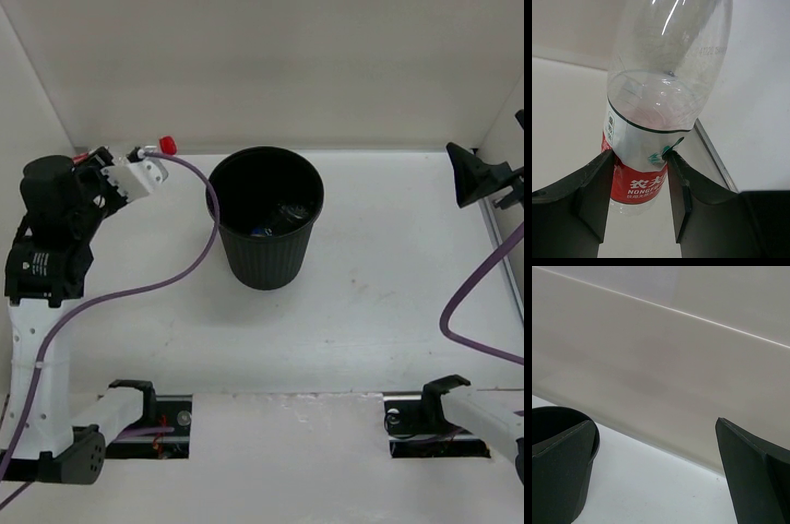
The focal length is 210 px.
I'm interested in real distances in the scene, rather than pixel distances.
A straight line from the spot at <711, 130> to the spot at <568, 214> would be 57.4 cm long.
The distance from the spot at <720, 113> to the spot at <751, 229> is 56.0 cm.
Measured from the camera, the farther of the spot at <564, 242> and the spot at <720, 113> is the spot at <720, 113>.
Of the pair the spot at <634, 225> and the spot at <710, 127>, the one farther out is the spot at <710, 127>.
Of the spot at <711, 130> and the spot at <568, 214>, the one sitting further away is the spot at <711, 130>.
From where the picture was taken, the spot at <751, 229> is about 4.6 cm away.
